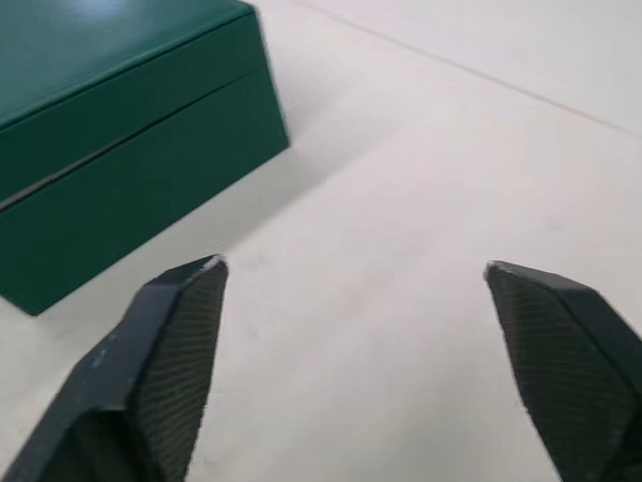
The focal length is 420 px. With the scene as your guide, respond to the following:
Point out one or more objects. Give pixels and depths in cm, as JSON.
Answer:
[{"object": "green block", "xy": [103, 122], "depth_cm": 17.9}]

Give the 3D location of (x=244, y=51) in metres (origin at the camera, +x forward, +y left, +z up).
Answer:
(0.207, 0.038, 0.094)

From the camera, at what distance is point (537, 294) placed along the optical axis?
0.259 feet

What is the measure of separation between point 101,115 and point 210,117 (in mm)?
54

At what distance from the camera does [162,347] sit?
2.46 inches

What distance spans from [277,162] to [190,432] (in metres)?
0.194

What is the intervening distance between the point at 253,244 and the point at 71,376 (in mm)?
157

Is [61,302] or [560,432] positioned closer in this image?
[560,432]

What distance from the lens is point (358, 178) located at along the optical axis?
0.756 ft

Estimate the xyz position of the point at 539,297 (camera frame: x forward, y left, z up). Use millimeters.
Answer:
(78, -41, -11)

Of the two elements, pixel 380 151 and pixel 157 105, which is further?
pixel 380 151

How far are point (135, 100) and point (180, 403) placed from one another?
156 mm

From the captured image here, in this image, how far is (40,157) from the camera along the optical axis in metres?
0.170

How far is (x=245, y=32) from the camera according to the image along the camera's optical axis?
20.1 centimetres

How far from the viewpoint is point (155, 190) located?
8.46 inches

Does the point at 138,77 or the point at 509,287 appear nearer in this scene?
the point at 509,287

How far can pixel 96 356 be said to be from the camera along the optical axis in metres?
0.061

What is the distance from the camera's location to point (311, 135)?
0.852ft
